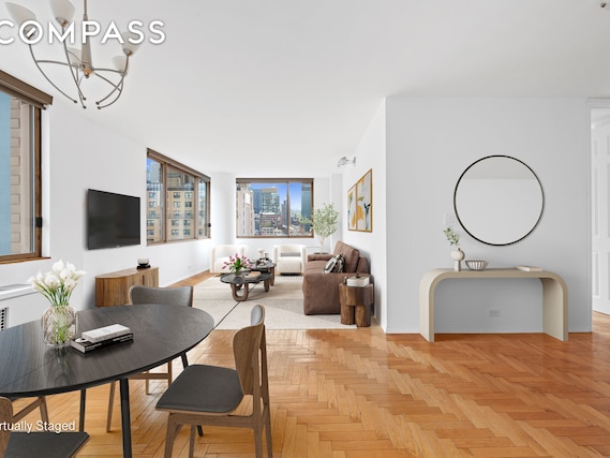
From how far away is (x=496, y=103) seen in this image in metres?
3.74

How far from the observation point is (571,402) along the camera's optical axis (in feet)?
7.43

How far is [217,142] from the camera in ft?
19.1

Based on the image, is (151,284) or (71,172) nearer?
(71,172)

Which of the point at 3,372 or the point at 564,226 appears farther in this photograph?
the point at 564,226

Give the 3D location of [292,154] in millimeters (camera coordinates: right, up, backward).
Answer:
(-252, 1493, -6859)

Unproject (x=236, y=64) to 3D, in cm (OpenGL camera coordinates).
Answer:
(-60, 144, -300)

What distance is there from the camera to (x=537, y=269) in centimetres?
347

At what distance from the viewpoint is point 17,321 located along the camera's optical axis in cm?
323

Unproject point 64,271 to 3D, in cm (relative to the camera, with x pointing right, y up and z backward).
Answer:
(-107, -19, -155)

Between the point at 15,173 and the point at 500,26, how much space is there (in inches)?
184

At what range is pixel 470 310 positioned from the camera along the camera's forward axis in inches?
148

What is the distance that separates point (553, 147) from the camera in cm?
372

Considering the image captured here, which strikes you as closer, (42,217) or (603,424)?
(603,424)

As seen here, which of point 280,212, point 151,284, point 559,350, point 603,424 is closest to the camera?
point 603,424

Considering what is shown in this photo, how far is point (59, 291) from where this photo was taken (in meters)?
1.55

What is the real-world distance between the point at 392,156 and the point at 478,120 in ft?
3.44

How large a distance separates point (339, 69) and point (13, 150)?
3.44m

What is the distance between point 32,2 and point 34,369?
7.51 feet

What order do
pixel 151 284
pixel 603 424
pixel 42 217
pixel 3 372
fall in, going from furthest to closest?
pixel 151 284
pixel 42 217
pixel 603 424
pixel 3 372

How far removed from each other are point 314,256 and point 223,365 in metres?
4.69

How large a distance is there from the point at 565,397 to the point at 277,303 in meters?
3.73

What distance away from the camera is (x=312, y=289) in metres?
4.54
